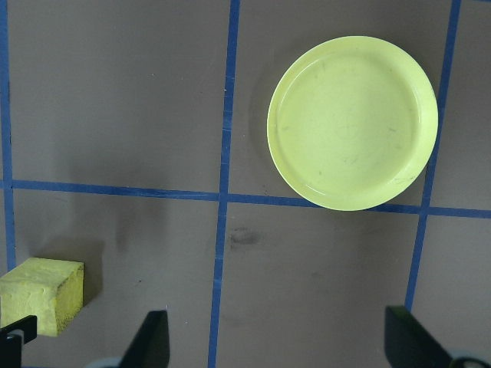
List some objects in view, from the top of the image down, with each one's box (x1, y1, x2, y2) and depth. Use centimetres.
yellow plate: [267, 36, 437, 210]; 39.4 cm
yellow sponge block: [0, 258, 84, 337]; 36.2 cm

